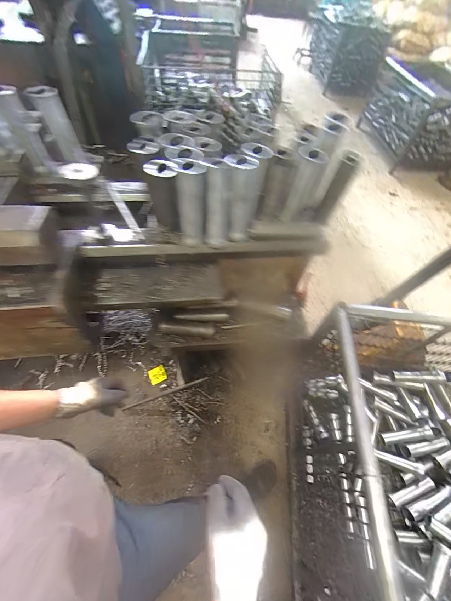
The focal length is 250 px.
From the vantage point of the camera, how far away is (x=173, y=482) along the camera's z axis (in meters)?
1.05

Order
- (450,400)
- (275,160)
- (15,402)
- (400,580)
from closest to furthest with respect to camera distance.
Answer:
(15,402), (275,160), (400,580), (450,400)

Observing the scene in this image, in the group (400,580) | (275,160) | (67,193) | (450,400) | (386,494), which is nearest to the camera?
(275,160)

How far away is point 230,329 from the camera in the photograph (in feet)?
2.75

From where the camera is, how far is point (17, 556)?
0.19m

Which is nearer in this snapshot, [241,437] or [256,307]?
[256,307]

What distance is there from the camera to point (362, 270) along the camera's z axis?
5.812 ft

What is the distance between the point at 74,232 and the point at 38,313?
0.23 m

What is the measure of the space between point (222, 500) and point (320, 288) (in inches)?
58.18

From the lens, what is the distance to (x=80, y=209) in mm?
705

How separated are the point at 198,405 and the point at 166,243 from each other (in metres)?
0.88

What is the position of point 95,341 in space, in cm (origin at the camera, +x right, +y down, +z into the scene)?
(-33.5, 10.4, 63.3)

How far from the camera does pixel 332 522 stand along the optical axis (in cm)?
83.6

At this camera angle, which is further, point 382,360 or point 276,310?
point 382,360

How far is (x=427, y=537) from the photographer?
2.678ft

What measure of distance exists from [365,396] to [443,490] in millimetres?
374

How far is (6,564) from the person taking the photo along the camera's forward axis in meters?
0.18

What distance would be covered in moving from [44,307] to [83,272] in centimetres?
14.5

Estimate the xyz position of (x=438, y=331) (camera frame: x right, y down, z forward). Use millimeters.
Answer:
(693, 101, 801)

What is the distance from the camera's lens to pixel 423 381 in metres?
0.98

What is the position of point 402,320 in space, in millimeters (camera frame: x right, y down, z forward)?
(554, 61, 770)

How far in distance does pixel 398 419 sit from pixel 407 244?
57.94 inches
